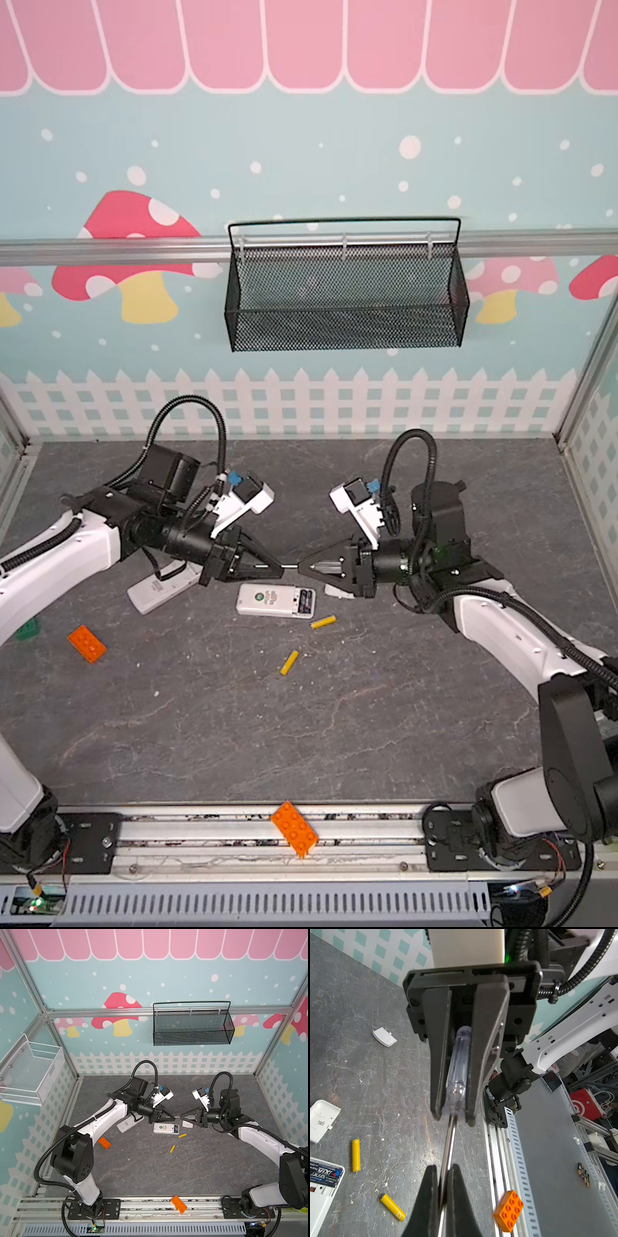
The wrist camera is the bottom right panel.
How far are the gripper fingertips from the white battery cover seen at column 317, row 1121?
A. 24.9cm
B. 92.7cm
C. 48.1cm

A

